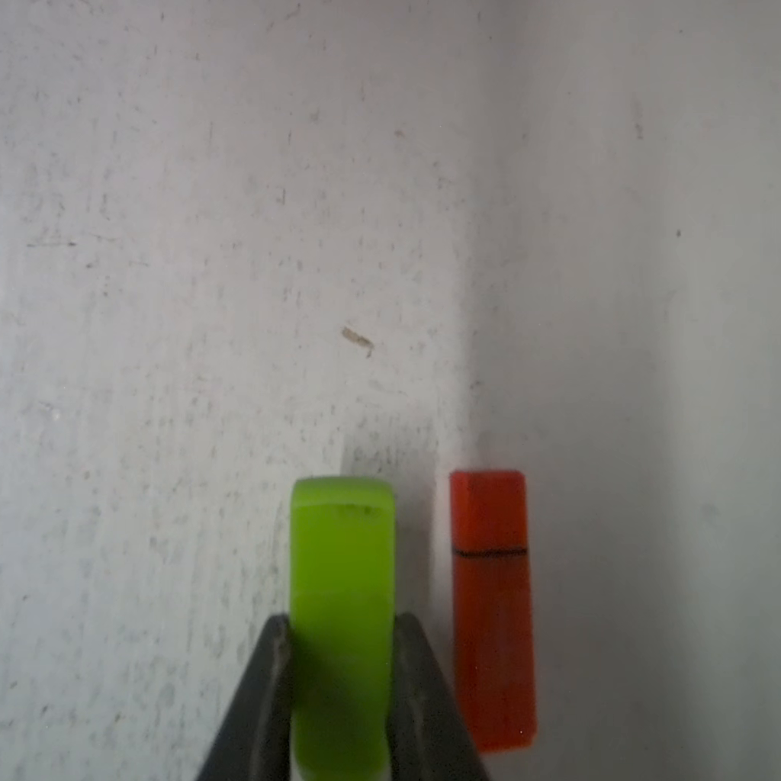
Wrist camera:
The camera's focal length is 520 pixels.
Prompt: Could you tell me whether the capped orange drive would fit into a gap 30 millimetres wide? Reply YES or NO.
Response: YES

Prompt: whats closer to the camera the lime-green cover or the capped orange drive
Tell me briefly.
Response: The lime-green cover, it seems.

